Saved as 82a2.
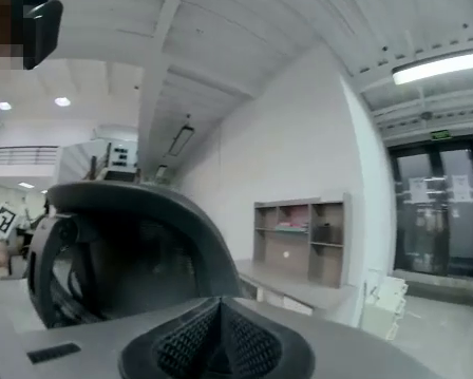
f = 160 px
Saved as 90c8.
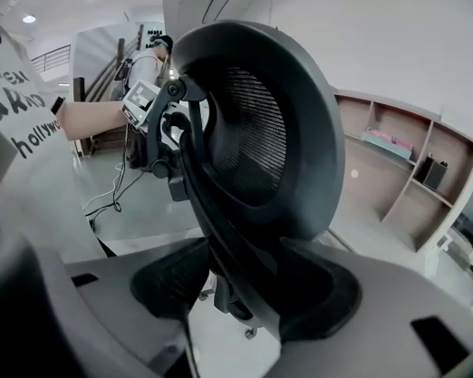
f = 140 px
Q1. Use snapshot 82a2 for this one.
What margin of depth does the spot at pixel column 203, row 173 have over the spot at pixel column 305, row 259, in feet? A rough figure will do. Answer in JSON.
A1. {"estimate_ft": 6}

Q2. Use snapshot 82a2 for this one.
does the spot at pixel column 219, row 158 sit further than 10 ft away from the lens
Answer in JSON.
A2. {"estimate": false}

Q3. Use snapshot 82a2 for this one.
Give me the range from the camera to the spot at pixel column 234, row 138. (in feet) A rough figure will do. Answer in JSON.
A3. {"estimate_ft": 7}

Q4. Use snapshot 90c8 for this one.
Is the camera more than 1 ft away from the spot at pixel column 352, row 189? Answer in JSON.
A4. {"estimate": true}

